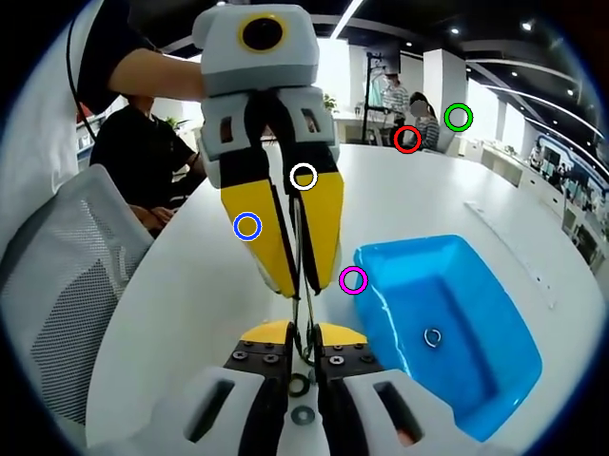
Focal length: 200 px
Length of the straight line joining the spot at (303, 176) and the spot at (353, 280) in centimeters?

Roughly 13.6 cm in a straight line.

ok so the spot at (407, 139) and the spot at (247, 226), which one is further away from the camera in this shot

The spot at (407, 139) is deeper.

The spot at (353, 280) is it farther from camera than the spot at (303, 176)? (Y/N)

Y

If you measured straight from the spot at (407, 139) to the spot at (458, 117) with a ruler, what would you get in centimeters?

approx 229.7 cm

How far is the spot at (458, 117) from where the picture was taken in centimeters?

The spot at (458, 117) sits about 271.6 cm away.

